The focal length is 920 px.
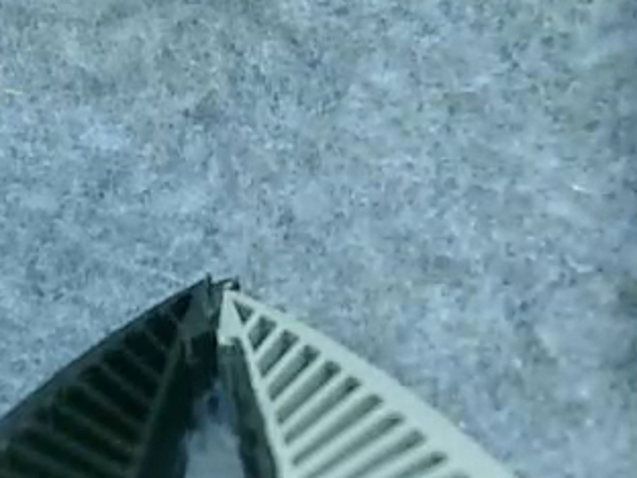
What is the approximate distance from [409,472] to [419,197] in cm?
5.1

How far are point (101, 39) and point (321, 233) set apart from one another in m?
0.043

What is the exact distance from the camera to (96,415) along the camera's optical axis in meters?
0.102

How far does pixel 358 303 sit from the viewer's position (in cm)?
13.4

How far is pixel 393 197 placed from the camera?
0.439 ft

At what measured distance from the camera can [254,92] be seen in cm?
13.3

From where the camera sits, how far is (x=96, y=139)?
0.438 feet

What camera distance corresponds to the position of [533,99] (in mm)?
134

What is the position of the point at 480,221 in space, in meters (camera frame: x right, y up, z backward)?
(0.023, 0.003, -0.134)

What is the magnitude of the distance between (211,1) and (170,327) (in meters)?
0.048

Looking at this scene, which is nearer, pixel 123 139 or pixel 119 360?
pixel 119 360

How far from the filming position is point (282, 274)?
134 mm

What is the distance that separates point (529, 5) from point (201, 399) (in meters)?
0.073

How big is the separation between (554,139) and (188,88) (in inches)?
2.10

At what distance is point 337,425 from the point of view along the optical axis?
3.89 inches

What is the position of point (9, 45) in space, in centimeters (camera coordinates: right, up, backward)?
(-4.6, 2.9, -13.3)

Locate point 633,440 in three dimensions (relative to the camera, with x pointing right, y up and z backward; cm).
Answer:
(4.4, -2.8, -13.4)

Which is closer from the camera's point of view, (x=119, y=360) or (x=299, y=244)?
(x=119, y=360)

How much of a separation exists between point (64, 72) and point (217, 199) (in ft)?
0.097

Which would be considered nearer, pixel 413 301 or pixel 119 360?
pixel 119 360

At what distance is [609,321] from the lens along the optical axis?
13.4 cm
